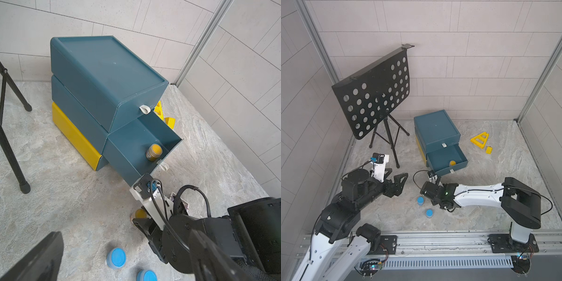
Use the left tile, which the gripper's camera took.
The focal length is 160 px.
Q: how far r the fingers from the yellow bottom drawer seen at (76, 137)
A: 34.1 centimetres, roughly.
